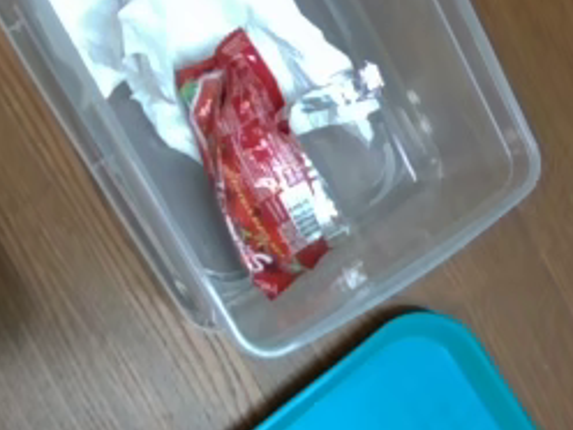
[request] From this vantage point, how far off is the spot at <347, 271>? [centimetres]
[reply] 41 centimeters
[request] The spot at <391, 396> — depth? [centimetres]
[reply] 46 centimeters
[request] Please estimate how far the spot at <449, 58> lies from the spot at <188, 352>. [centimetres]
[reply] 21 centimeters
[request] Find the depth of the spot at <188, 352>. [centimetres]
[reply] 42 centimeters
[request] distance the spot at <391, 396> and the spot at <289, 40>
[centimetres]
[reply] 22 centimeters
